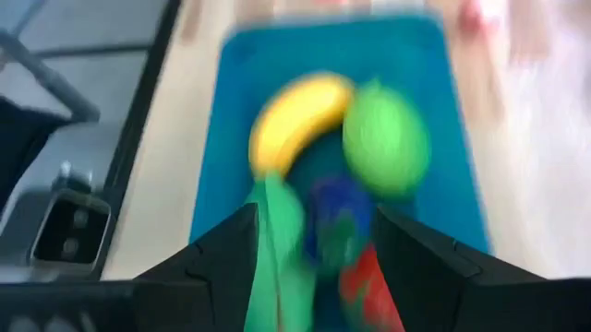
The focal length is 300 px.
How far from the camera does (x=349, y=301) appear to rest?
0.14m

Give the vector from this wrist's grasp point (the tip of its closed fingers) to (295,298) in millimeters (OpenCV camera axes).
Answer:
(-10, 44, 31)

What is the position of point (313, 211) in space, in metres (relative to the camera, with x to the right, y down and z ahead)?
(0.010, 0.024, 0.156)

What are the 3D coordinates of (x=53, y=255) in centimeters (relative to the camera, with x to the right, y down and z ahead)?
(-13.8, 5.2, 17.1)

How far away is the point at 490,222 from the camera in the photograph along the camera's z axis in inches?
7.12

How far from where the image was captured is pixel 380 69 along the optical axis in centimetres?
19.7

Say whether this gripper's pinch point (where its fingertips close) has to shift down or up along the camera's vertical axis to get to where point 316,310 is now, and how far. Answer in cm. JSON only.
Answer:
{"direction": "down", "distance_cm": 6.3}

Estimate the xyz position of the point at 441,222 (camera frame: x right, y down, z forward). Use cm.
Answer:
(7.2, 2.8, 14.7)

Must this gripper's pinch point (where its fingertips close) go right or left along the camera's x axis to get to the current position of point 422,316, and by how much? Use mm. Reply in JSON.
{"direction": "right", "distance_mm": 22}

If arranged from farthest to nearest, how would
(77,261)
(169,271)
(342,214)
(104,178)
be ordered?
(104,178) → (77,261) → (342,214) → (169,271)

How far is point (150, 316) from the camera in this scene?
3.9cm

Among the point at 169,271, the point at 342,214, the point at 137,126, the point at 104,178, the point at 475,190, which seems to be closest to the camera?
the point at 169,271

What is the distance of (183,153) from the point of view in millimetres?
235

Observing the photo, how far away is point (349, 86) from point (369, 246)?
4.22 inches

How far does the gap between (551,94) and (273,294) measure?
228 millimetres

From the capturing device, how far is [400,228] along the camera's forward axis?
0.09 meters

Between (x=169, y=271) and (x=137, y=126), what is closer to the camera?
(x=169, y=271)

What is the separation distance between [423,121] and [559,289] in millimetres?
142

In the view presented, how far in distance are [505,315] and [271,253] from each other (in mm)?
108

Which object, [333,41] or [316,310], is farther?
[333,41]

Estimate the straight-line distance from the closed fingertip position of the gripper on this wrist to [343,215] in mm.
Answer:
43

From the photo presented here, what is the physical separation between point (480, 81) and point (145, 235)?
26.7 centimetres

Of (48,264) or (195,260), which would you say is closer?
(195,260)

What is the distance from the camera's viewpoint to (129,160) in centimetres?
23.9

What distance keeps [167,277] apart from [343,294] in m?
0.10

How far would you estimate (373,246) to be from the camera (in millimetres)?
141

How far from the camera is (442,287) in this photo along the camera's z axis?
0.216 feet
